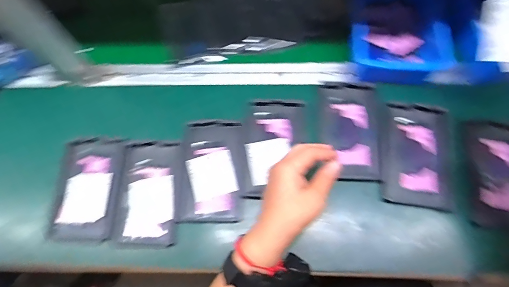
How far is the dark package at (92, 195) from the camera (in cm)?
49.9
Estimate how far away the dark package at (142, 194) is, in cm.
49.4
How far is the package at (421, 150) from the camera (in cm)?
48.5
